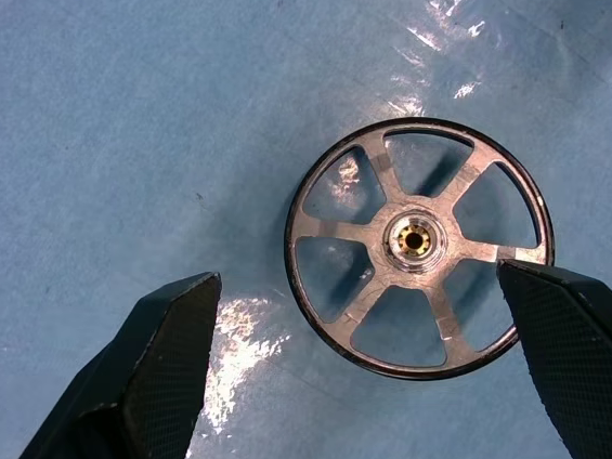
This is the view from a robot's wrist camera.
Quick one: depth of the brass-centred hub at (x=415, y=244), in m? Digits only.
0.131
What depth does the camera see the point at (x=585, y=302) at, in m? Digits only.
0.072
Give me the depth of the point at (x=426, y=96). (Unit: m) Digits only.
0.154
Identify whichever of the point at (x=528, y=349) and the point at (x=143, y=18) lies farther from the camera.
point at (x=143, y=18)
Say how far the brass-centred hub at (x=415, y=244) is from the point at (x=528, y=349). (Unit: m) Digits only.
0.047
